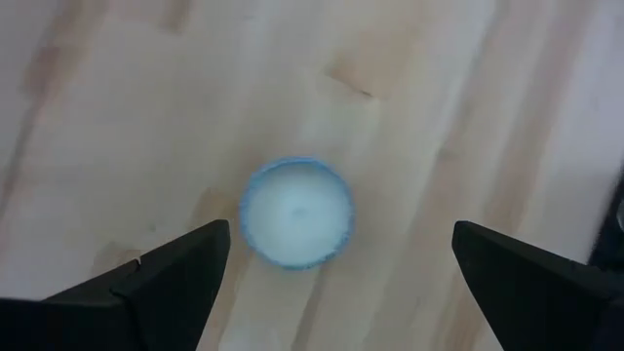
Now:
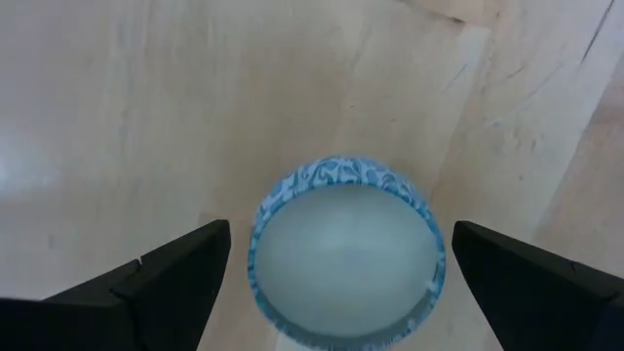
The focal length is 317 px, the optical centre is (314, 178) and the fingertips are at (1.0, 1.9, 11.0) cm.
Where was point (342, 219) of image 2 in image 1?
[298, 186]
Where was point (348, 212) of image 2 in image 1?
[303, 181]
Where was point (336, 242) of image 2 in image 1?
[295, 199]
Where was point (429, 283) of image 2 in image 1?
[344, 226]
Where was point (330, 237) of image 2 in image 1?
[291, 197]
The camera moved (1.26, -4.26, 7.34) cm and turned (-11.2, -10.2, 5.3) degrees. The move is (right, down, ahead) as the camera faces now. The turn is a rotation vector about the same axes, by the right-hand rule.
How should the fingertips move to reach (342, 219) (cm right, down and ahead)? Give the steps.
Same point in image 1: (298, 186)
Lens distortion: small
Corrected for the turn = (298, 186) rotated by (11.2, 10.2, -5.3) degrees = (353, 122)
Shift in y = 122 − 219 = -97 px
Pixels from centre = 122 − 178 = -56 px
Depth = (focal length × move down − pixels from centre × move ahead) / shift = (317 × (-4.26) − (-56) × 7.34) / (-97) = (-1350.42 − (-411.04)) / (-97) = -939.38 / (-97) = 9.7 cm
Right of the camera = (x − centre x) × depth / focal length = (342 − 314) × 9.7 / 317 = 0.9 cm
Down from the camera = (y − centre y) × depth / focal length = (219 − 178) × 9.7 / 317 = 1.3 cm
From the fingertips = (right, down, depth) − fingertips = (0.9, 1.3, 9.7) − (1.0, 1.9, 11.0) = (-0.1, -0.6, -1.3) cm
Between the fingers? maybe
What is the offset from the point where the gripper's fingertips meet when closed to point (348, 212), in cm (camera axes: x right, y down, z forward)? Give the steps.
Same point in image 1: (303, 181)
Lens distortion: small
Corrected for the turn = (303, 181) rotated by (11.2, 10.2, -5.3) degrees = (358, 116)
Shift in y = 116 − 212 = -96 px
Pixels from centre = 116 − 178 = -62 px
Depth = (focal length × move down − pixels from centre × move ahead) / shift = (317 × (-4.26) − (-62) × 7.34) / (-96) = (-1350.42 − (-455.08)) / (-96) = -895.34 / (-96) = 9.3 cm
Right of the camera = (x − centre x) × depth / focal length = (348 − 314) × 9.3 / 317 = 1.0 cm
Down from the camera = (y − centre y) × depth / focal length = (212 − 178) × 9.3 / 317 = 1.0 cm
From the fingertips = (right, down, depth) − fingertips = (1.0, 1.0, 9.3) − (1.0, 1.9, 11.0) = (0.0, -0.9, -1.7) cm
Between the fingers? maybe
